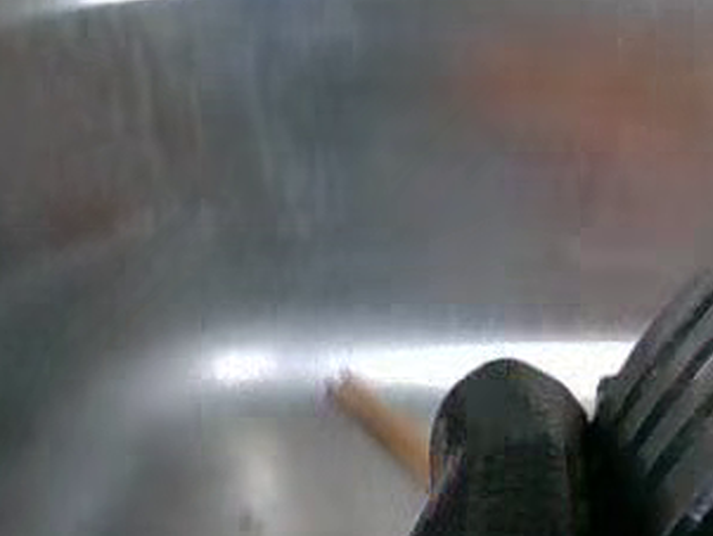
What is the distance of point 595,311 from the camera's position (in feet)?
1.208

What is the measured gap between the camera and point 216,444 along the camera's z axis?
14.83 inches

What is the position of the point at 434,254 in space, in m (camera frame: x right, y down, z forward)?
(0.031, -0.005, 0.365)

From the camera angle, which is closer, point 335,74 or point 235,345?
point 335,74

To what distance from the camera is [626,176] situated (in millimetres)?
333

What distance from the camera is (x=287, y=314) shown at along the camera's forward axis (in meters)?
0.384

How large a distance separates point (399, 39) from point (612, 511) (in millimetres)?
265

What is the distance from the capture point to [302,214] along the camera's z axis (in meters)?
0.361

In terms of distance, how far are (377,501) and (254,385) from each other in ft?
0.234

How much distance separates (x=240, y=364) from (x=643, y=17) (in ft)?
0.662

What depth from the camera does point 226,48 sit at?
0.327 metres

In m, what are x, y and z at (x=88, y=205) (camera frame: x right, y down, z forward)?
(-0.090, -0.021, 0.346)

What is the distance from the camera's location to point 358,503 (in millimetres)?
353

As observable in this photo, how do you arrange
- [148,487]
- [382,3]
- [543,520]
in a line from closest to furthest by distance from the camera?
[543,520] → [382,3] → [148,487]

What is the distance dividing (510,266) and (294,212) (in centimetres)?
8.4

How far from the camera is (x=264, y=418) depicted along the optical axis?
38.2 cm

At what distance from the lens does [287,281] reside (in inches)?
14.88

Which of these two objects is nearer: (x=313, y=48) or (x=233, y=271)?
(x=313, y=48)

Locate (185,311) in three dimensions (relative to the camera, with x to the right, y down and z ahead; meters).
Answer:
(-0.064, 0.017, 0.379)

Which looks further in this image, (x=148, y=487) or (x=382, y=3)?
(x=148, y=487)

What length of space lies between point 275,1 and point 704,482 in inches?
10.93

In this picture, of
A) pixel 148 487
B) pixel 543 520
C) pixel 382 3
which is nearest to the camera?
pixel 543 520

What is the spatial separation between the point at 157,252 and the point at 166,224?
12 mm
